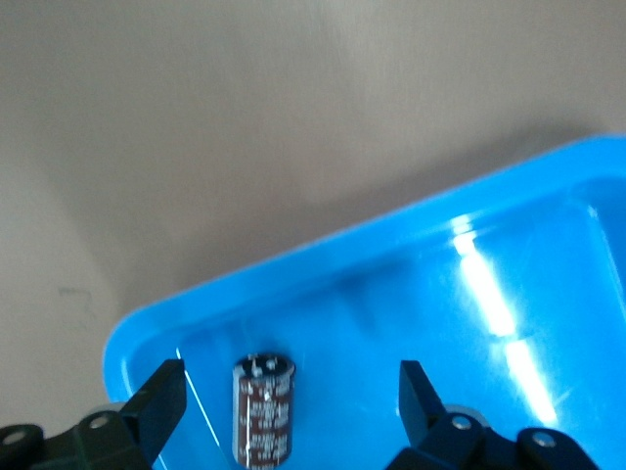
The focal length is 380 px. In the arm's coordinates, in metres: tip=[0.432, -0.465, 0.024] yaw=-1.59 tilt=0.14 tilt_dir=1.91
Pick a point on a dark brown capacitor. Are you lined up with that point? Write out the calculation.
Dark brown capacitor: pixel (262, 409)
Where the gripper would land: (302, 356)
Error right in the picture ~ -0.016 m
Error up in the picture ~ -0.018 m
Picture right, in the arm's axes = (cos(yaw), sin(yaw)) = (cos(-1.59), sin(-1.59)) = (-0.019, -1.000)
Picture up, in the arm's axes = (-sin(yaw), cos(yaw)) = (1.000, -0.019)
Move = error right * picture right + error up * picture up = -0.016 * (-0.019, -1.000) + (-0.018) * (1.000, -0.019) = (-0.018, 0.016) m
Target = tip + move = (0.432, -0.465) + (-0.018, 0.016) = (0.414, -0.449) m
Length of the move = sqrt((-0.018)**2 + 0.016**2) = 0.024 m
Lined up (within 0.02 m)? 0.024 >= 0.02, so no
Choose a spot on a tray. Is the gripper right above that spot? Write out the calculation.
Tray: pixel (343, 257)
Where the gripper would land: (302, 356)
Error right in the picture ~ 0.023 m
Error up in the picture ~ 0.056 m
Picture right, in the arm's axes = (cos(yaw), sin(yaw)) = (cos(-1.59), sin(-1.59)) = (-0.019, -1.000)
Picture up, in the arm's axes = (-sin(yaw), cos(yaw)) = (1.000, -0.019)
Move = error right * picture right + error up * picture up = 0.023 * (-0.019, -1.000) + 0.056 * (1.000, -0.019) = (0.056, -0.024) m
Target = tip + move = (0.432, -0.465) + (0.056, -0.024) = (0.488, -0.489) m
Length of the move = sqrt(0.056**2 + (-0.024)**2) = 0.061 m
Lined up (within 0.02 m)? 0.061 >= 0.02, so no
